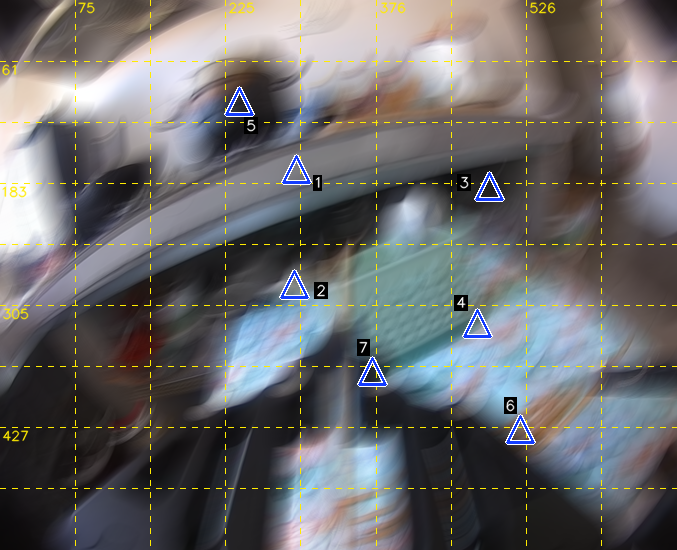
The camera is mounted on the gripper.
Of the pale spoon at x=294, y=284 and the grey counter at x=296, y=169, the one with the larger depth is the grey counter.
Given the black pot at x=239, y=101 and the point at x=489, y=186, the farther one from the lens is the point at x=489, y=186.
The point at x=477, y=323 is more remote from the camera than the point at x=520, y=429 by 149 millimeters.
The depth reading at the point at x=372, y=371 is 86 millimeters.
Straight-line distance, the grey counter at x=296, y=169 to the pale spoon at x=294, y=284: 199 millimeters.
